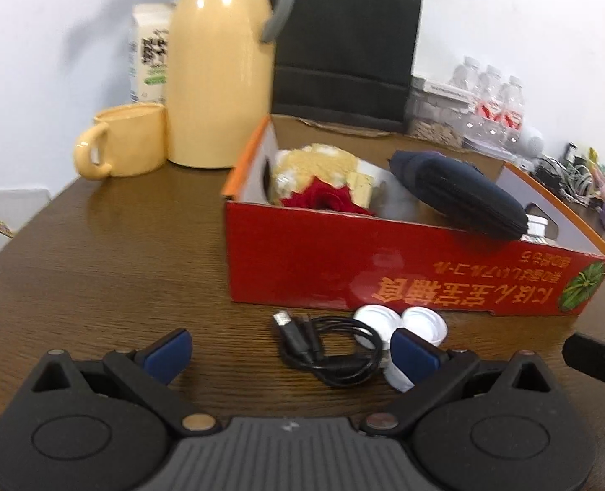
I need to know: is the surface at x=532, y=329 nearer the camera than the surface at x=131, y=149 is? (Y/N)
Y
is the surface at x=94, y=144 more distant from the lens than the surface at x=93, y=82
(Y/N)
N
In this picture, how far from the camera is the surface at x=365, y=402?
14 cm.
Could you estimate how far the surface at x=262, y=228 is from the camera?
15 cm.
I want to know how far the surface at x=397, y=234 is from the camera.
Roughly 16 cm.
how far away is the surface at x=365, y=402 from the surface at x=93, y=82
My estimate is 74 cm.
